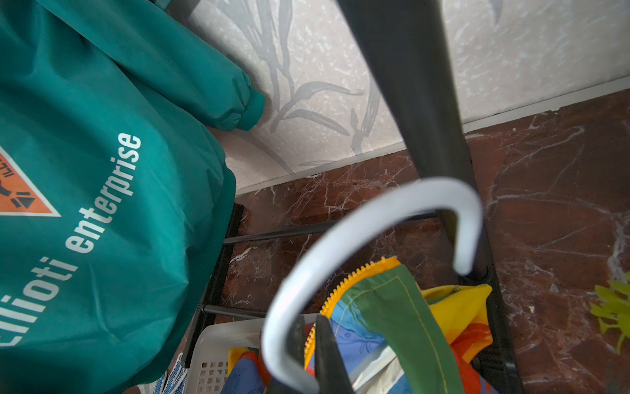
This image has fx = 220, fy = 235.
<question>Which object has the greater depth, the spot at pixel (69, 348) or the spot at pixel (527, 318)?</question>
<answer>the spot at pixel (527, 318)</answer>
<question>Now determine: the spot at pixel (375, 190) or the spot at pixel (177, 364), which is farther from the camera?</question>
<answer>the spot at pixel (177, 364)</answer>
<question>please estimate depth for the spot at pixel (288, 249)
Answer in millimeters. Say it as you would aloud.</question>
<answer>four hundred eighty-eight millimetres</answer>
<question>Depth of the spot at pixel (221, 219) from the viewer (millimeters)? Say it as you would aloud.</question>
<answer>three hundred fourteen millimetres</answer>
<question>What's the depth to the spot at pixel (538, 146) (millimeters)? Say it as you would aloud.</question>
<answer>two hundred ninety millimetres</answer>
